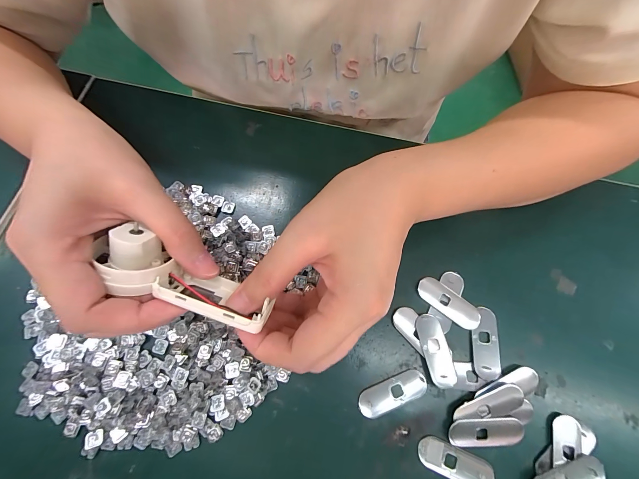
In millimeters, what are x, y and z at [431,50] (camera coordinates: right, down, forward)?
(77, -130, 193)

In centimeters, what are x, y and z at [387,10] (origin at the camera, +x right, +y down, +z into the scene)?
(4.3, -14.6, 17.8)

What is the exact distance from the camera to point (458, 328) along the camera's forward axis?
21.3 centimetres

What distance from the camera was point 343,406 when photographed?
19.9 cm

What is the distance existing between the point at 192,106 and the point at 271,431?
1.018 ft

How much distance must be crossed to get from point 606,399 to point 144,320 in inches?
11.99

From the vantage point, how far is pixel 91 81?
0.921 ft

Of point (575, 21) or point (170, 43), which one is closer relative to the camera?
point (575, 21)

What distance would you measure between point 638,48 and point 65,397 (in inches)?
16.68

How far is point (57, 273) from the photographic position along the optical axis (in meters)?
0.116

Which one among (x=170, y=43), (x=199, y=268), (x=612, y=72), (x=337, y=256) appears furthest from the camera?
(x=170, y=43)

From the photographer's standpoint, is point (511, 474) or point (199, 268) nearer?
point (199, 268)

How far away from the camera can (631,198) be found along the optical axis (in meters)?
0.240

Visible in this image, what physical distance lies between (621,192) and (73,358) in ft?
1.506

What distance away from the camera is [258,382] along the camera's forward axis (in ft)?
0.648

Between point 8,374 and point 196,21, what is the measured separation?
28.9 cm

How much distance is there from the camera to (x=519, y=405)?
0.629 ft

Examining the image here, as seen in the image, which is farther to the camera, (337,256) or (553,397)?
(553,397)

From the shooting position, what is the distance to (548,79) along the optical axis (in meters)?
0.213

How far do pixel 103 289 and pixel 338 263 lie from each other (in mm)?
109

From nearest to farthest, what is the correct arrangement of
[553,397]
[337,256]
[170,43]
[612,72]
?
[337,256]
[612,72]
[553,397]
[170,43]

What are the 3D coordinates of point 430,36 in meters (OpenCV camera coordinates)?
(0.074, -0.136, 0.186)

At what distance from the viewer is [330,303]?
12.7cm
